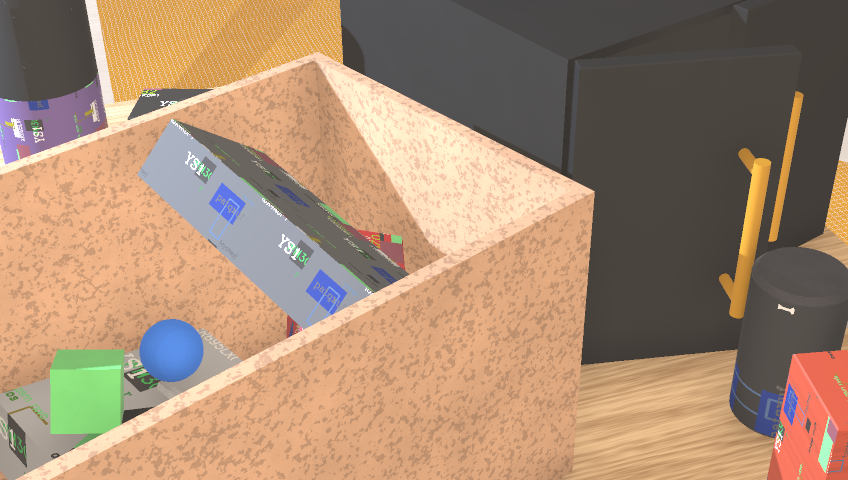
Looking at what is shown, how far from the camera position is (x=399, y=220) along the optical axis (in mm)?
816

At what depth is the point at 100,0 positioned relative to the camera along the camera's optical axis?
11.477ft

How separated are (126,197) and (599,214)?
1.039 feet

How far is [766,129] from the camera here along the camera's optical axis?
0.785 meters

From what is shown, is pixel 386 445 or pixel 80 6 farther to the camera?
pixel 80 6

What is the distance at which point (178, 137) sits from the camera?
2.311 ft

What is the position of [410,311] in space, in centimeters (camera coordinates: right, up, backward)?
(-0.7, -3.7, -59.9)

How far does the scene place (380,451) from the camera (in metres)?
0.632

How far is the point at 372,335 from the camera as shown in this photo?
1.925 ft

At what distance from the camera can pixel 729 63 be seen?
75.3cm

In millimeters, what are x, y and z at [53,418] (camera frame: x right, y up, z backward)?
(-211, -102, -668)

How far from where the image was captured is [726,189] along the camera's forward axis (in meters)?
0.807

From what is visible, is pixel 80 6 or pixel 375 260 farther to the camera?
pixel 80 6

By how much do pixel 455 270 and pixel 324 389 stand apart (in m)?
0.093

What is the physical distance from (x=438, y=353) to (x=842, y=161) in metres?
2.235

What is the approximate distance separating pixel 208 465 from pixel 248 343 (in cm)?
35.0
